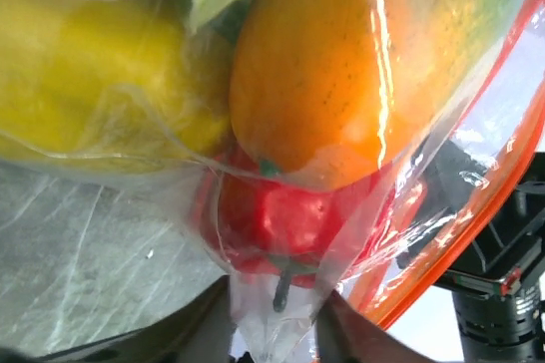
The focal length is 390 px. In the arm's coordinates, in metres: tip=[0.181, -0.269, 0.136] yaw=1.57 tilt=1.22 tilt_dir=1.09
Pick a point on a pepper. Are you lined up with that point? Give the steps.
Pepper: pixel (268, 226)
Spot straight below the gripper: (7, 171)
Error right in the picture ≈ 0.013 m
Error up in the picture ≈ 0.031 m (as if seen from straight overhead; perspective puts the point's pixel below the landing spot)
Picture right, in the arm's axes = (cos(yaw), sin(yaw)) = (cos(1.57), sin(1.57)) = (0.001, 1.000)
Picture up, in the arm's axes = (-sin(yaw), cos(yaw)) = (-1.000, 0.001)
Move = error right · picture right + error up · picture up = 0.013 · (0.001, 1.000) + 0.031 · (-1.000, 0.001) = (-0.031, 0.013) m
Goal = tip + move = (0.181, -0.269) + (-0.031, 0.013) = (0.150, -0.256) m
Distance to move = √((-0.031)² + 0.013²) = 0.034 m
Lined up (within 0.02 m)? 0.034 ≥ 0.02, so no
